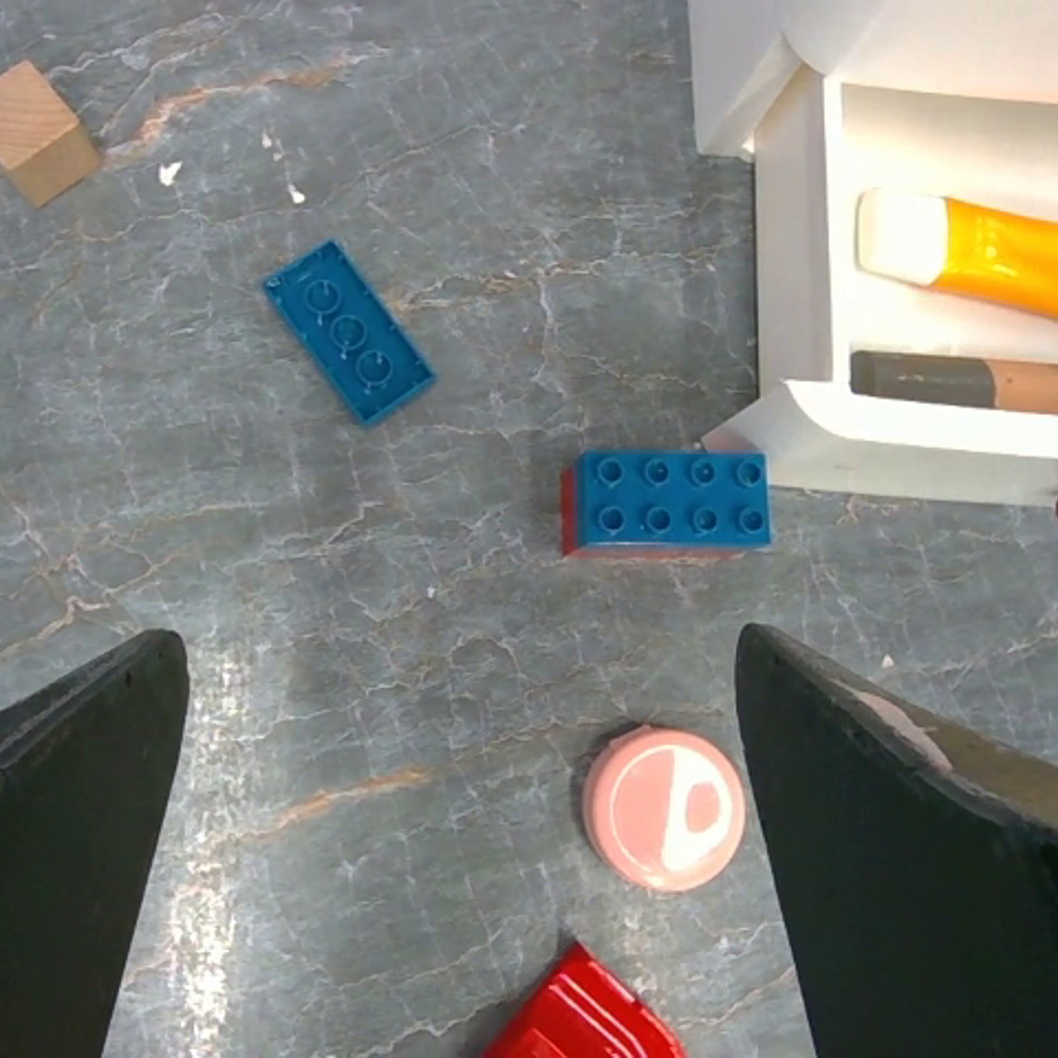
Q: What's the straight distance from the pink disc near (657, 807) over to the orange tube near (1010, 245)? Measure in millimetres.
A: 246
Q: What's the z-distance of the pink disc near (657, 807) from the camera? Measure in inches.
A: 12.8
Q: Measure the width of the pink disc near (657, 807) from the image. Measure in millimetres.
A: 58
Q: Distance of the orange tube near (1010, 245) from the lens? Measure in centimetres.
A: 35.4
